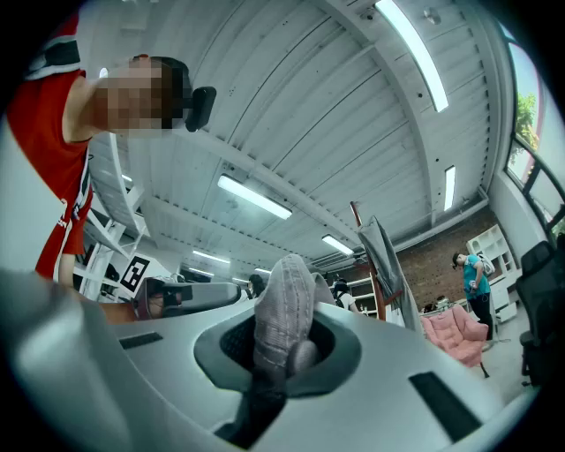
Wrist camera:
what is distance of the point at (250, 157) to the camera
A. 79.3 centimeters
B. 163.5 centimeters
B.
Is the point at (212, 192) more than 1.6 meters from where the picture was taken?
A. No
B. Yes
B.
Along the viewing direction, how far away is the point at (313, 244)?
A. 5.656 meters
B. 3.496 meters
B.
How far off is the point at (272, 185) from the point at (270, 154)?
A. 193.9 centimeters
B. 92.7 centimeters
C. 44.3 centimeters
C.
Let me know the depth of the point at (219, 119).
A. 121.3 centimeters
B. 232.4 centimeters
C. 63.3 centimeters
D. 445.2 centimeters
A.
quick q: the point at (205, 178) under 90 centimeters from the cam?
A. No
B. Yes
A.
